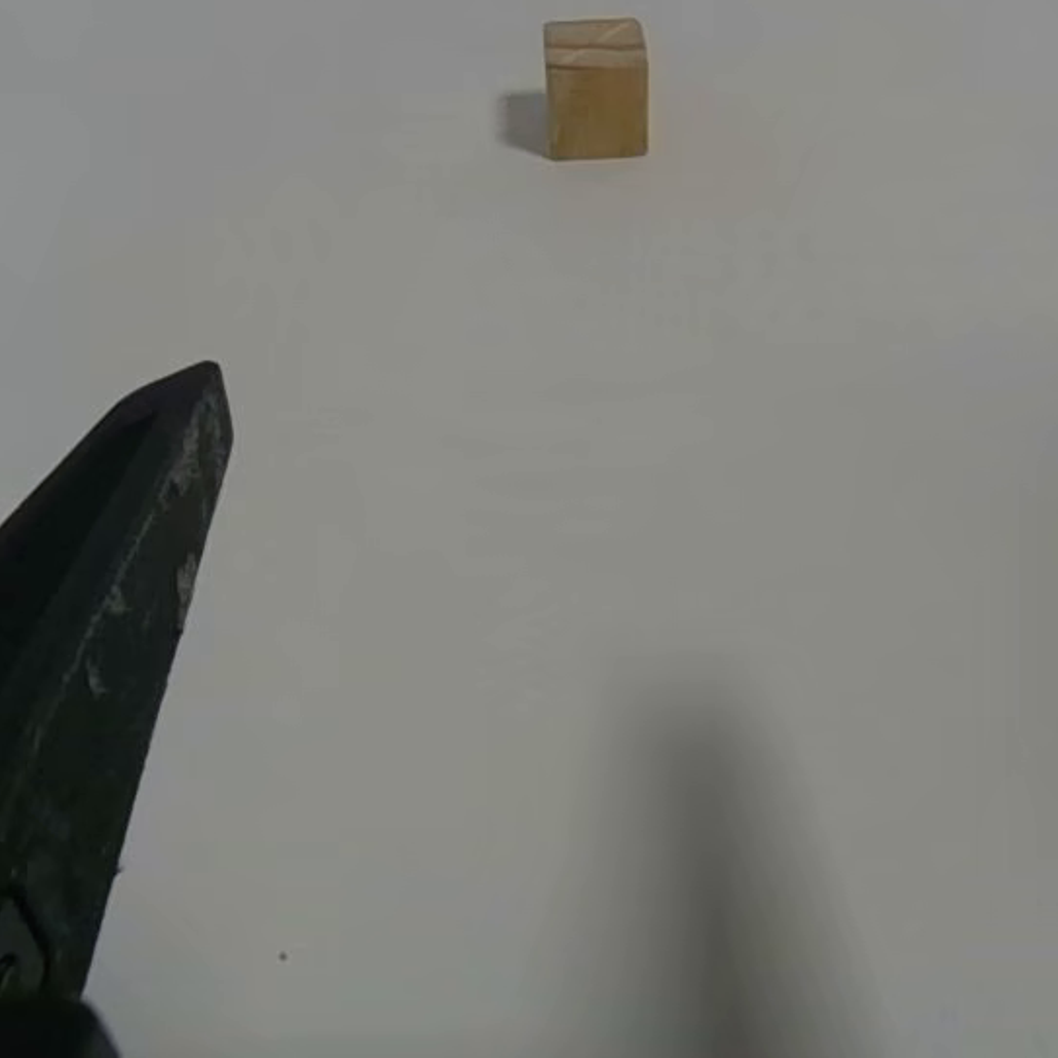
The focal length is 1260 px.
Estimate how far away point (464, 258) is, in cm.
29.3
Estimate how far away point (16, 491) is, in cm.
24.7
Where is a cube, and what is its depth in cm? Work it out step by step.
Location: (597, 90)
Endpoints: (595, 18), (598, 160)
Apparent size = sqrt((598 - 595)**2 + (160 - 18)**2) = 142 px
Physical size ~ 3.5 cm
Distance from the camera = focal length * physical size / apparent size = 1260 * 3.5 / 142 = 31.1 cm
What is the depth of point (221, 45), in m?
0.36
